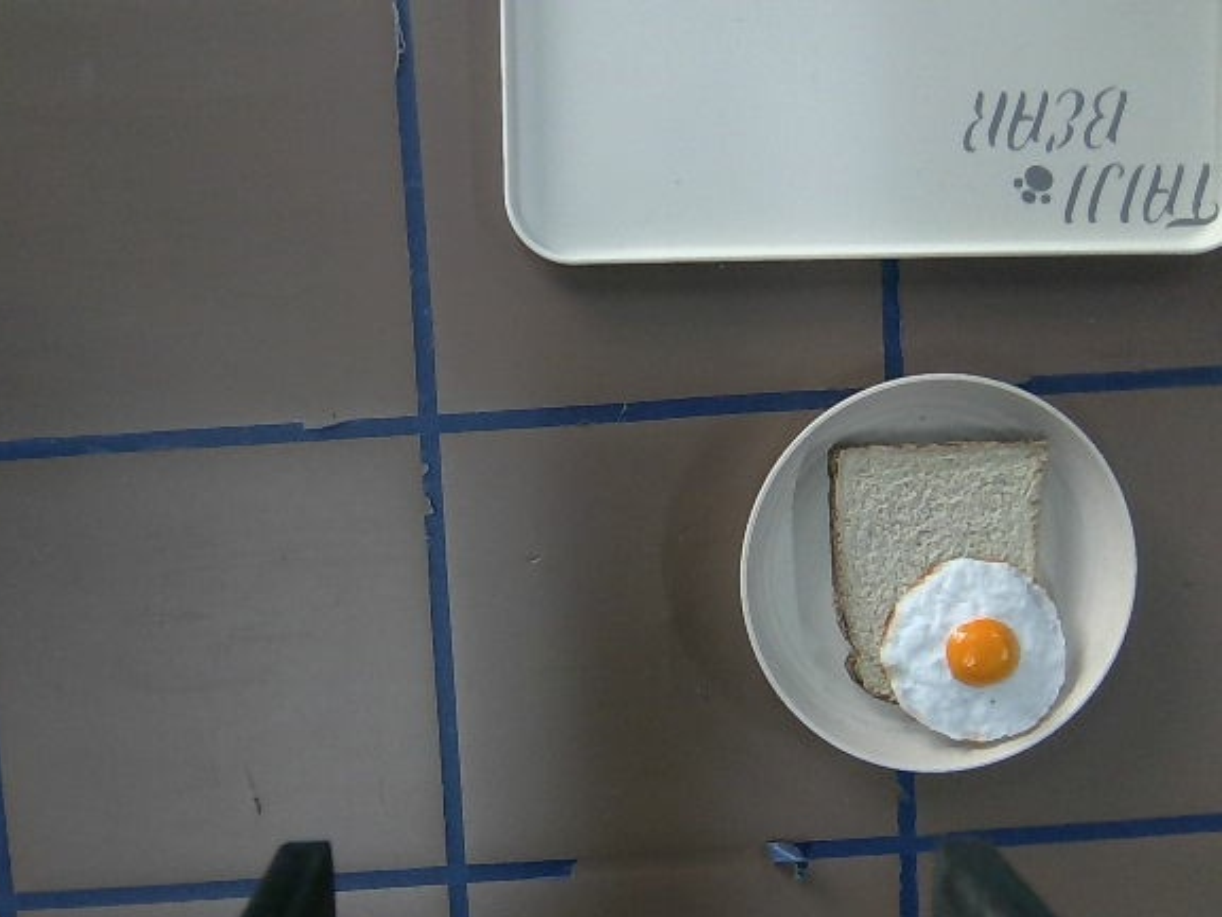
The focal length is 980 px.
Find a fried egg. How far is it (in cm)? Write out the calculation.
Position in the image: (974, 646)
Edge pixels: (911, 588), (1040, 717)
Size in the image = √((1040 - 911)² + (717 - 588)²) = 182 px
Actual size ≈ 9.4 cm
Depth = focal length × actual size / size in the image = 980 × 9.4 / 182 = 50.6 cm
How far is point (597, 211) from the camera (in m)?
0.501
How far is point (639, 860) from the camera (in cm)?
52.6
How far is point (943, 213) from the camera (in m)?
0.503
